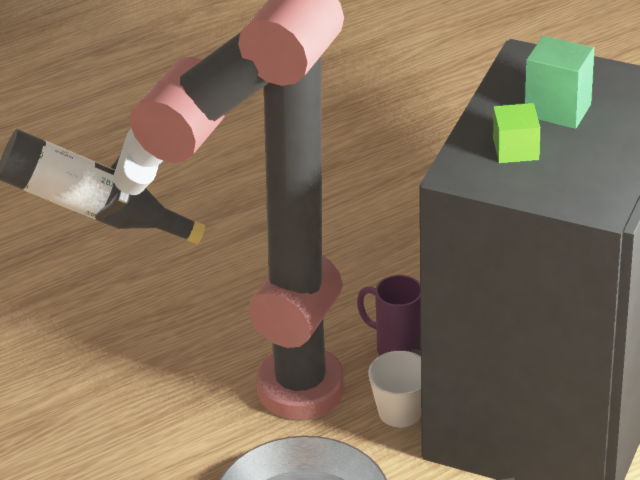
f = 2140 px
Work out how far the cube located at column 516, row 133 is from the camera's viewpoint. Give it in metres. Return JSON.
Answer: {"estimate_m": 2.67}
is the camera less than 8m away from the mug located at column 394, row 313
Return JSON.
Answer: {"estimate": true}
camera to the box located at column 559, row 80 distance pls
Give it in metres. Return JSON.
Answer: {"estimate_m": 2.70}
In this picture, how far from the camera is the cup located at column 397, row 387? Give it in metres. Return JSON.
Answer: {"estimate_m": 3.06}
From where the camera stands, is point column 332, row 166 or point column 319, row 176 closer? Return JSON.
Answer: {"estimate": "point column 319, row 176"}
